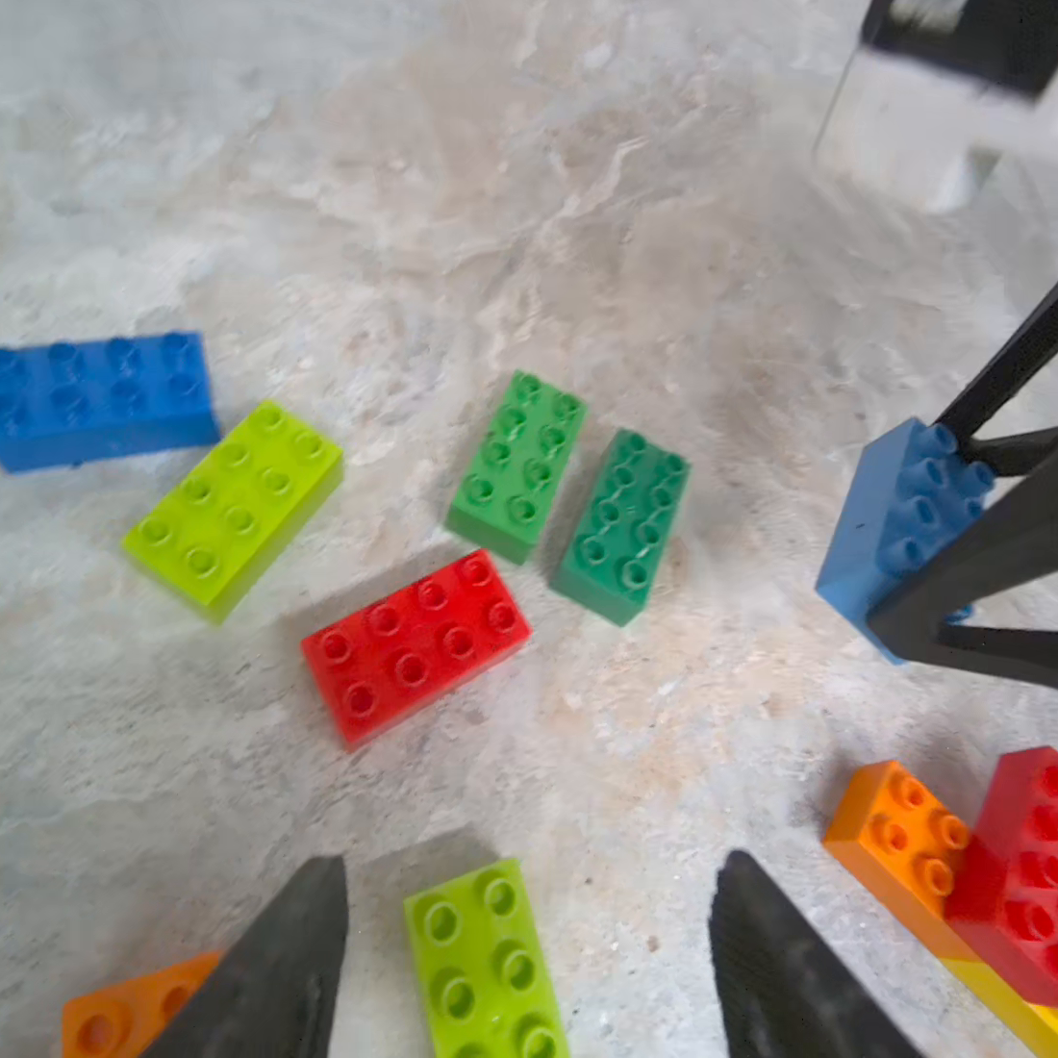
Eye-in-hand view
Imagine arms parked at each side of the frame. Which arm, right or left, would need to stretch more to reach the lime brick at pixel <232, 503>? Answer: right
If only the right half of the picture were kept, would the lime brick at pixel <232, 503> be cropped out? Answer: yes
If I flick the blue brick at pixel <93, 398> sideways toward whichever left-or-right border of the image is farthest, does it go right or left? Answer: right
